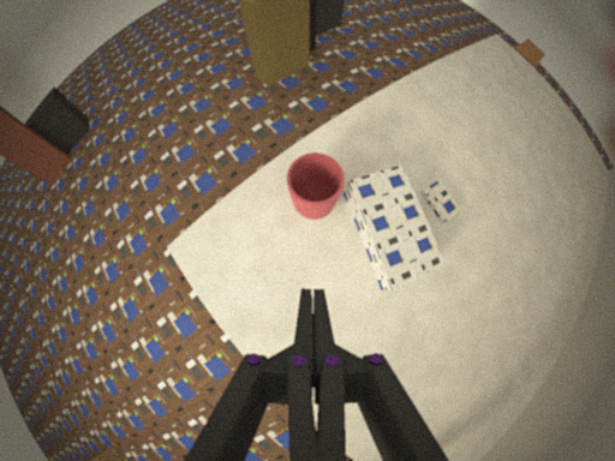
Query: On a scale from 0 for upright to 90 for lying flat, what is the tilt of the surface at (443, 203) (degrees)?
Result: 90 deg.
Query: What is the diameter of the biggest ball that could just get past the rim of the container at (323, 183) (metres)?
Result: 0.085 m.
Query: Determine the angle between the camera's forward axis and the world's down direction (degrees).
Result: 13 deg.
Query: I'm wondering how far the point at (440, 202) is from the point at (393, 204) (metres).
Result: 0.143 m.
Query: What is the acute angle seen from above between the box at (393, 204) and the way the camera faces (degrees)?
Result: 18 deg.
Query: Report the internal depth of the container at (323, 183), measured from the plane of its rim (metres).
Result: 0.098 m.
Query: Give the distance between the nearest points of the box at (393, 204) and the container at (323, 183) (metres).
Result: 0.013 m.
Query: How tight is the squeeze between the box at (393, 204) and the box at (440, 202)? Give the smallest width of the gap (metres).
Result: 0.052 m.
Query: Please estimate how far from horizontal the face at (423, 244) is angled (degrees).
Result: 0 deg.
